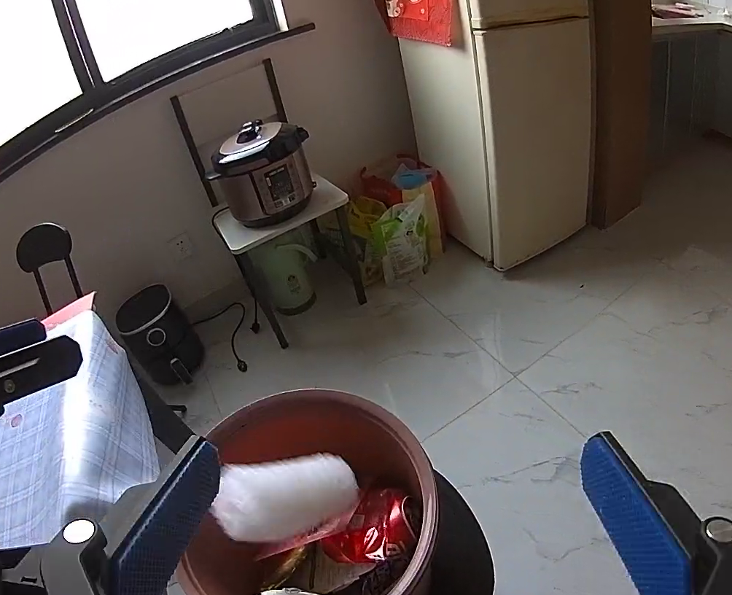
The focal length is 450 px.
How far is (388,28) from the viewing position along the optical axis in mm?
1394

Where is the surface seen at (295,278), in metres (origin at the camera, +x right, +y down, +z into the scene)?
(-0.248, -0.066, 1.568)

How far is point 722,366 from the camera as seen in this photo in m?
1.035

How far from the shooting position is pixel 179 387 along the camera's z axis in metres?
1.488

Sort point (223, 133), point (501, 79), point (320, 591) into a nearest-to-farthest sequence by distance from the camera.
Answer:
1. point (320, 591)
2. point (501, 79)
3. point (223, 133)

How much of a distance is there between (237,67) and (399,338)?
1.064 metres

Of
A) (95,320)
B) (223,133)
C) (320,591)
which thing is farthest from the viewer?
(223,133)

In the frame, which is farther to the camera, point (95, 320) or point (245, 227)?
point (245, 227)

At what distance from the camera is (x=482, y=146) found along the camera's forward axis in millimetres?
1276

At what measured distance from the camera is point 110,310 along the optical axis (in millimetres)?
1539

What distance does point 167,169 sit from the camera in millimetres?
1393

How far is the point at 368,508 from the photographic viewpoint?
0.413 metres

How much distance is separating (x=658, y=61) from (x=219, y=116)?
1822 mm

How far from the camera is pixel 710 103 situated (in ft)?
6.303

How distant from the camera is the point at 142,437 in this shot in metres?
0.499

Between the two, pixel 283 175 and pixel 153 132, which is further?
pixel 153 132

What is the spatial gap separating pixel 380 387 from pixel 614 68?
133.6 cm

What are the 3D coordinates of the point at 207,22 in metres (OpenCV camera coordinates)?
(-0.589, -0.991, 1.334)

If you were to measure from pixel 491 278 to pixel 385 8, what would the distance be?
1.037 meters

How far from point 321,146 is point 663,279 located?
1.359 metres

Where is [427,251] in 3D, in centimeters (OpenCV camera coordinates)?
(22.6, -17.1, 164.2)

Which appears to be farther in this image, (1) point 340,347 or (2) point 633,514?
(1) point 340,347

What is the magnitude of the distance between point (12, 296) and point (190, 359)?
745 mm
